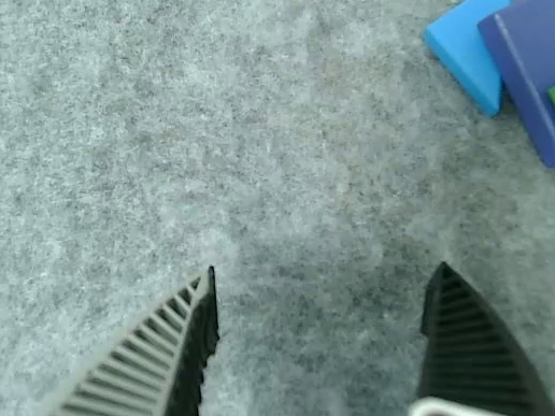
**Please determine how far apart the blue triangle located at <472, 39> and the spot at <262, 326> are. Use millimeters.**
107 mm

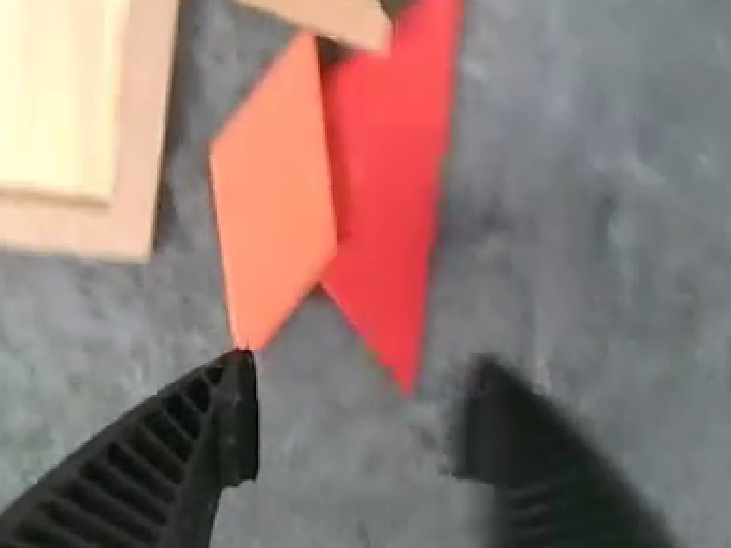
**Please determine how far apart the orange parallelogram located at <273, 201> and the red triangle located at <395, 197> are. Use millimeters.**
29 mm

